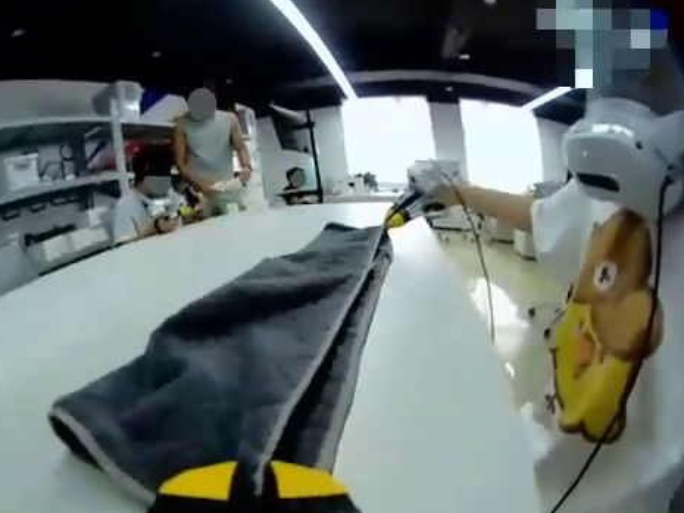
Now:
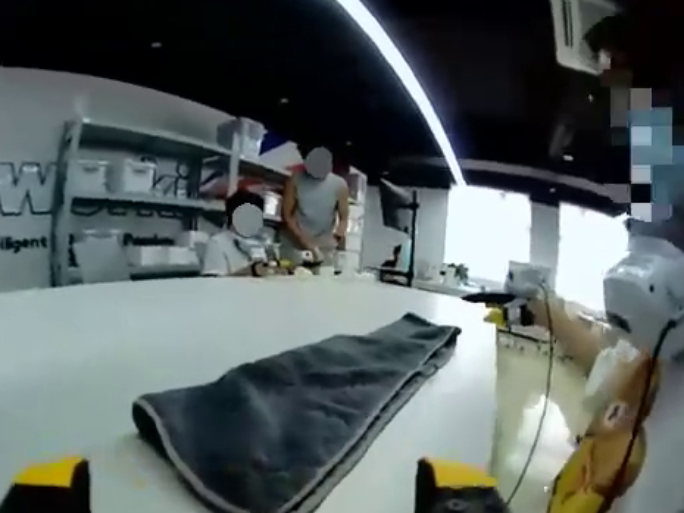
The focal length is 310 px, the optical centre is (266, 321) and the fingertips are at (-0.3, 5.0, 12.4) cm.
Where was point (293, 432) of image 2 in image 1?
[242, 377]
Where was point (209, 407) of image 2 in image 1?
[139, 388]
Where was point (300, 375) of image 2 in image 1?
[238, 308]
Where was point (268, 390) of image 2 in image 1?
[202, 339]
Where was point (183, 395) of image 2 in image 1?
[104, 385]
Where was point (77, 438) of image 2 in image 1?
[18, 475]
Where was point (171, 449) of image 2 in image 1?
[100, 453]
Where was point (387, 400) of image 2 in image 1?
[349, 307]
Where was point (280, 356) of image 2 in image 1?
[207, 297]
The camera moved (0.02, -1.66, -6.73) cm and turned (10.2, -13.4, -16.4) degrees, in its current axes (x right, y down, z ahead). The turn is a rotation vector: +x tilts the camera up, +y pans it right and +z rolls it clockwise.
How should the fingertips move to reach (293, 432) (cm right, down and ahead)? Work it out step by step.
Same point in image 1: (242, 377)
Lens distortion: too large to triangulate
Depth by eye ≈ 23.5 cm
Right of the camera ≈ 2.1 cm
Down from the camera ≈ 8.9 cm
From the fingertips = (right, down, depth) − fingertips = (2.1, 8.9, 23.5) − (-0.3, 5.0, 12.4) = (2.4, 3.9, 11.1) cm
Is that point where the fingertips would close? no
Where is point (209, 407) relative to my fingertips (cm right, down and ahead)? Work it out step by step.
Same point in image 1: (139, 388)
Lens distortion: too large to triangulate
Depth by eye ≈ 23.7 cm
Right of the camera ≈ -4.5 cm
Down from the camera ≈ 6.9 cm
From the fingertips = (right, down, depth) − fingertips = (-4.5, 6.9, 23.7) − (-0.3, 5.0, 12.4) = (-4.2, 1.9, 11.3) cm
Is that point where the fingertips would close? no
